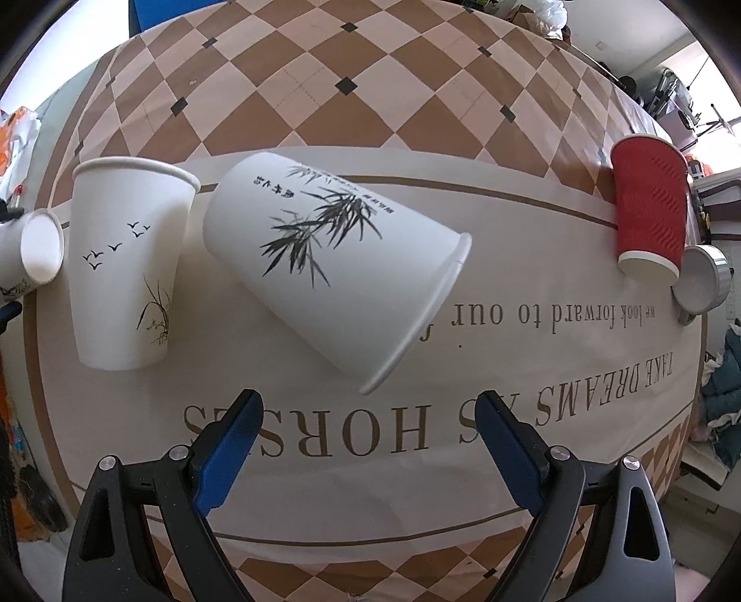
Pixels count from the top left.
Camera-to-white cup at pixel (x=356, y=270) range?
about 7.9 cm
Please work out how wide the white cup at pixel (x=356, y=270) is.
about 5.2 cm
